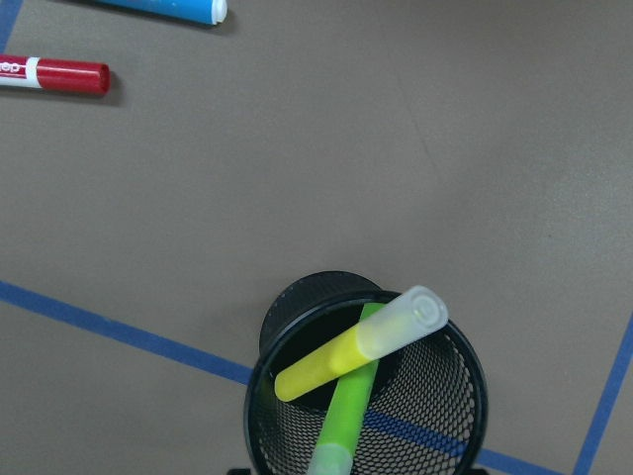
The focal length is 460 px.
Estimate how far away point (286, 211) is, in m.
0.256
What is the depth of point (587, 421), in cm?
27.8
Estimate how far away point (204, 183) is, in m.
0.251
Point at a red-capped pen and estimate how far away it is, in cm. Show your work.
Location: (53, 74)
Edges: (53, 89), (55, 60)
Span in pixels = sqrt((55 - 53)**2 + (89 - 60)**2) = 29 px
Actual span ~ 1.5 cm
Depth = focal length * actual span / span in pixels = 460 * 1.5 / 29 = 23.8 cm
